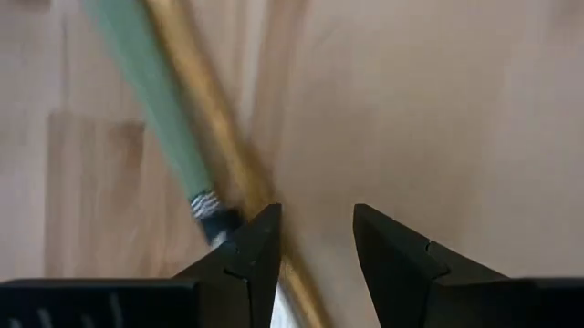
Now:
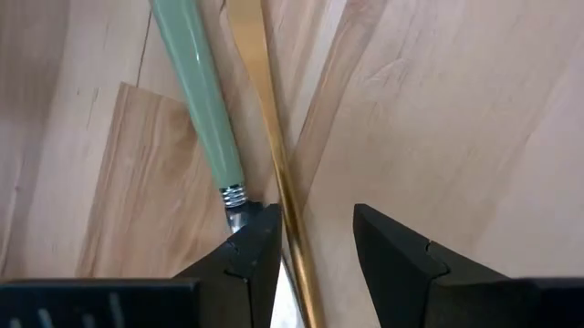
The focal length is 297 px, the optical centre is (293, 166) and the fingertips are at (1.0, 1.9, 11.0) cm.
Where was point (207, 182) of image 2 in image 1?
[163, 200]
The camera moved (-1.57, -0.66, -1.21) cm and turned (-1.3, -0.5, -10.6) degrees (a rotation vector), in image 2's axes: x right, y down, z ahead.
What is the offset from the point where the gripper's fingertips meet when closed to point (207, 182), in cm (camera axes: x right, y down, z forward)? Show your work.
In image 1: (163, 200)
Lens distortion: small
With the camera's turn undone = (163, 200) rotated by (1.3, 0.5, 10.6) degrees = (163, 169)
Parallax in x = 163 - 207 = -44 px
Pixels from centre = 163 - 293 = -130 px
Depth = (focal length * move right - pixels from centre * move ahead) / parallax = (297 * (-1.57) - (-130) * (-1.21)) / (-44) = (-466.29 - 157.3) / (-44) = -623.59 / (-44) = 14.2 cm
Right of the camera = (x - centre x) * depth / focal length = (207 - 293) * 14.2 / 297 = -4.1 cm
Down from the camera = (y - centre y) * depth / focal length = (182 - 166) * 14.2 / 297 = 0.8 cm
From the fingertips = (right, down, depth) - fingertips = (-4.1, 0.8, 14.2) - (1.0, 1.9, 11.0) = (-5.1, -1.1, 3.2) cm
Between the fingers? no
